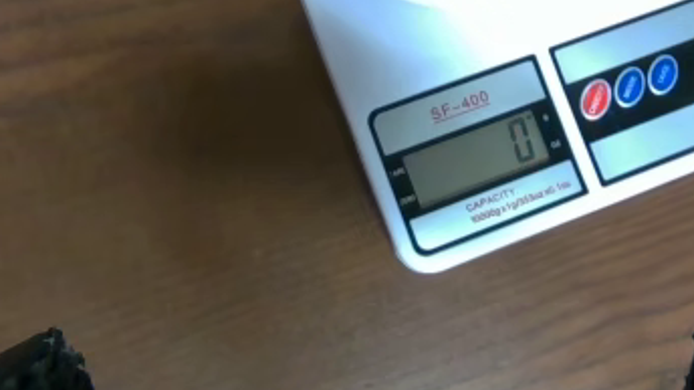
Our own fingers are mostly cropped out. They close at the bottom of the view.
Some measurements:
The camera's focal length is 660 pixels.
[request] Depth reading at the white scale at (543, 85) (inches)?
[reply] Around 9.6 in.
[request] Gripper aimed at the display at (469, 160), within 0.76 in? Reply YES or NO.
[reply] NO
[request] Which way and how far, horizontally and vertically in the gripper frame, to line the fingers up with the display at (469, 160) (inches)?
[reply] Move the gripper 1.1 in right and 1.4 in down.
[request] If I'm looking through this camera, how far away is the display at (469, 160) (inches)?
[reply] 9.4 in, roughly.
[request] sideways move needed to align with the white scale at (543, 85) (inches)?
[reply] 2.3 in right or so.
